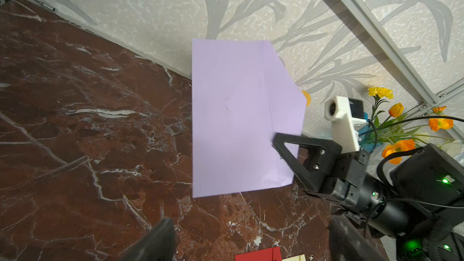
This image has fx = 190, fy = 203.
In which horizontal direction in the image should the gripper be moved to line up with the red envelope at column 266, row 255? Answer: Right
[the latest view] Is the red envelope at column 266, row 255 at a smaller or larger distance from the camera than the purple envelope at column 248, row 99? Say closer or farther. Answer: Farther
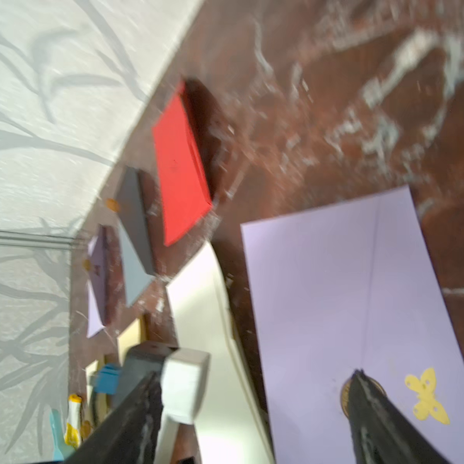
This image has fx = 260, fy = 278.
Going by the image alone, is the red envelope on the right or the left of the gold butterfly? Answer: Left
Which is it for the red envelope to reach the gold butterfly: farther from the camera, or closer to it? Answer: Closer
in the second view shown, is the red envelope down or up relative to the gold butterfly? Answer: Up
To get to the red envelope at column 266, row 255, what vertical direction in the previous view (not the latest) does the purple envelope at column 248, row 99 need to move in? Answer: Down
